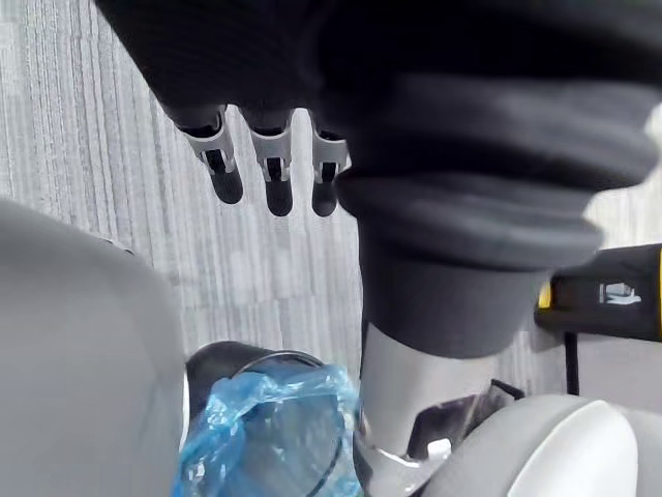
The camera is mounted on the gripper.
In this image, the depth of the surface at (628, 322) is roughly 42.3 inches.
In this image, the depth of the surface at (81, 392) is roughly 6.0 inches.
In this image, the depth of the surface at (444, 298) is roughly 2.5 inches.
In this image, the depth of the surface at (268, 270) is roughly 25.8 inches.
